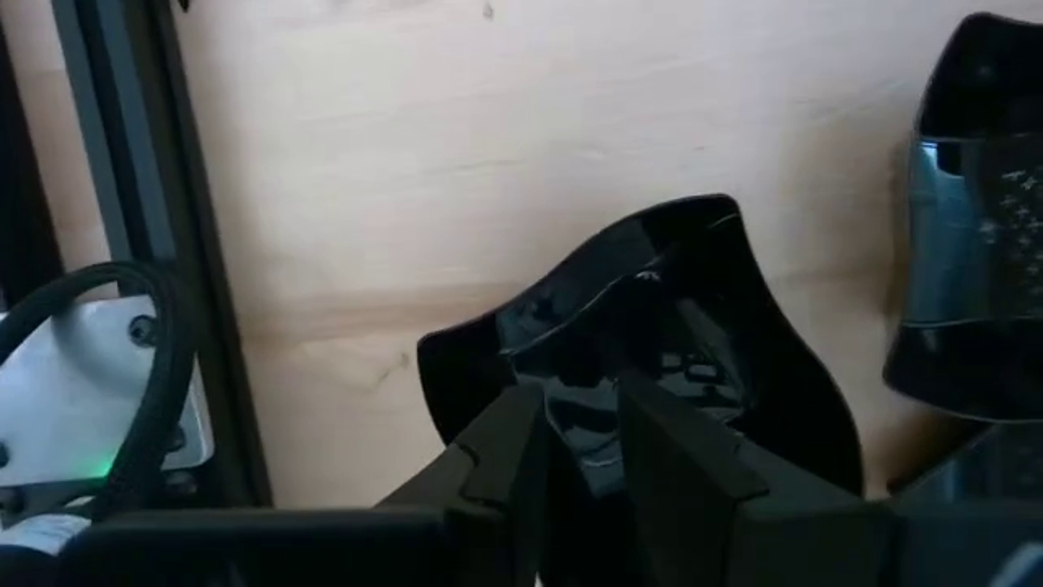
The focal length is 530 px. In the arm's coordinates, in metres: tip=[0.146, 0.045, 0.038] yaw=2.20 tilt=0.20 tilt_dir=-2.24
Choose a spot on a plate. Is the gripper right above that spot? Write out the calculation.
Plate: pixel (589, 406)
Where the gripper would land: (572, 361)
Error right in the picture ≈ 0.004 m
Error up in the picture ≈ -0.012 m
Picture right, in the arm's axes = (cos(yaw), sin(yaw)) = (cos(2.20), sin(2.20)) = (-0.589, 0.808)
Picture up, in the arm's axes = (-sin(yaw), cos(yaw)) = (-0.808, -0.589)
Move = error right · picture right + error up · picture up = 0.004 · (-0.589, 0.808) + (-0.012) · (-0.808, -0.589) = (0.007, 0.010) m
Goal = tip + move = (0.146, 0.045) + (0.007, 0.010) = (0.153, 0.055) m
Distance to move = √(0.007² + 0.010²) = 0.012 m
Lined up (within 0.02 m)? 0.012 < 0.02, so yes
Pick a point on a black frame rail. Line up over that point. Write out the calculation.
Black frame rail: pixel (147, 245)
Where the gripper would land: (572, 361)
Error right in the picture ≈ -0.118 m
Error up in the picture ≈ 0.028 m
Picture right, in the arm's axes = (cos(yaw), sin(yaw)) = (cos(2.20), sin(2.20)) = (-0.589, 0.808)
Picture up, in the arm's axes = (-sin(yaw), cos(yaw)) = (-0.808, -0.589)
Move = error right · picture right + error up · picture up = -0.118 · (-0.589, 0.808) + 0.028 · (-0.808, -0.589) = (0.047, -0.112) m
Goal = tip + move = (0.146, 0.045) + (0.047, -0.112) = (0.193, -0.067) m
Distance to move = √(0.047² + (-0.112)²) = 0.121 m
Already lined up (within 0.02 m)? 0.121 ≥ 0.02, so no
